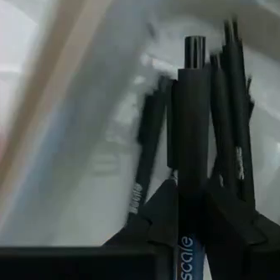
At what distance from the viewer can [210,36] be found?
150 mm

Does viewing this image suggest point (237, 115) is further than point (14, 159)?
No

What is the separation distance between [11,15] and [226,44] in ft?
0.399

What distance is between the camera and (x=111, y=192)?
6.63 inches

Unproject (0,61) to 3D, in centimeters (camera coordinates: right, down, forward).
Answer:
(-8.0, -4.5, 16.3)

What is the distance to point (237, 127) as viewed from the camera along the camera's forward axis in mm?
140

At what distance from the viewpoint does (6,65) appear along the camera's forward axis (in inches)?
6.42

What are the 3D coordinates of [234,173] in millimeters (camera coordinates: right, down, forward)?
(51, 18, 143)

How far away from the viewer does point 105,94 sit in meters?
0.160

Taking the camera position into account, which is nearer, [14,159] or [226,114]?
[226,114]

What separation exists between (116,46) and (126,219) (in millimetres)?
104

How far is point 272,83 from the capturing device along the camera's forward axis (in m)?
0.151

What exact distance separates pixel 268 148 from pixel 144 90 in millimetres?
82

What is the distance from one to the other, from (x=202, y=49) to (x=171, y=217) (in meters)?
0.053

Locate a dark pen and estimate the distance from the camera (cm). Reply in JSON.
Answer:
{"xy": [188, 117], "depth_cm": 8.5}

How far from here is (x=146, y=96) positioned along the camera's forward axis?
158mm

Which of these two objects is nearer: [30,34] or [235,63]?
[235,63]

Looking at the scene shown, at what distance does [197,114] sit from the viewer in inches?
3.34
